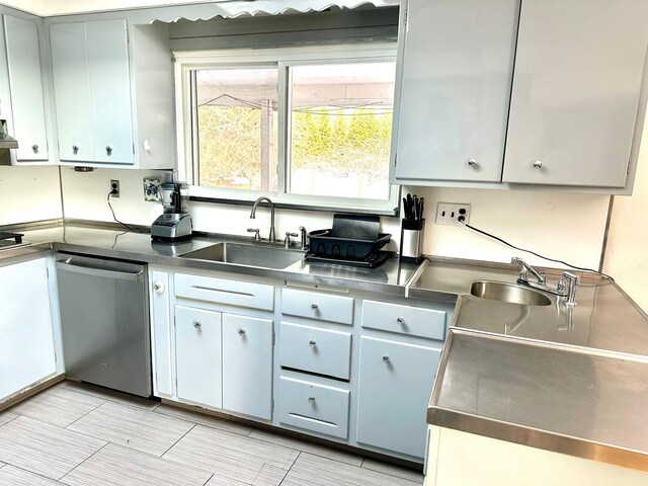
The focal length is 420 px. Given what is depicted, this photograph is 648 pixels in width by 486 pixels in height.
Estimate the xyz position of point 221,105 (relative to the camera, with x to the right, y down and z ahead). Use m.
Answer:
(-0.65, -0.86, 2.67)

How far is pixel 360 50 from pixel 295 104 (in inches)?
19.0

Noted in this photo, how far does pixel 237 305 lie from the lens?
2.08 metres

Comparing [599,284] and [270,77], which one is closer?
[599,284]

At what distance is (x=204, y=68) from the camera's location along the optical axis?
104 inches

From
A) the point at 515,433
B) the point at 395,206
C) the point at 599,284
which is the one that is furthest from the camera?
the point at 395,206

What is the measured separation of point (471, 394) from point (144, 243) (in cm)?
207

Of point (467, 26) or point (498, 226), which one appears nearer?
point (467, 26)

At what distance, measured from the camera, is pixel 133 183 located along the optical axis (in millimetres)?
2840

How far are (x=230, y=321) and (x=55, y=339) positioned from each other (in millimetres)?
1204

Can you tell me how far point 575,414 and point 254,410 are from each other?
5.36ft

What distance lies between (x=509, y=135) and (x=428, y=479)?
1.33 m

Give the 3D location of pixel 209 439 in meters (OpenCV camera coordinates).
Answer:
(-0.59, 1.01, 2.17)

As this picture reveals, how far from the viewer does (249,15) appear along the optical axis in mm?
2230

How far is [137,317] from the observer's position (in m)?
2.28

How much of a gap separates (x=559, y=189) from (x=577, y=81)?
0.41 metres

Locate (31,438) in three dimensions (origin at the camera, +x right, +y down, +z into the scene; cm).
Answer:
(-146, 98, 211)

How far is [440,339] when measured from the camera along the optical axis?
5.79ft

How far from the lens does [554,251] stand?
2043 millimetres

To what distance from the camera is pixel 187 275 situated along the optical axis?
2.15 metres

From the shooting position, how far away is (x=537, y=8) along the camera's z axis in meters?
1.61

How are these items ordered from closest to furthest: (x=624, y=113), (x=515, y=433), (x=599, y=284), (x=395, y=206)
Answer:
(x=515, y=433)
(x=624, y=113)
(x=599, y=284)
(x=395, y=206)

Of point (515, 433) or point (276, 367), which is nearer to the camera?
point (515, 433)
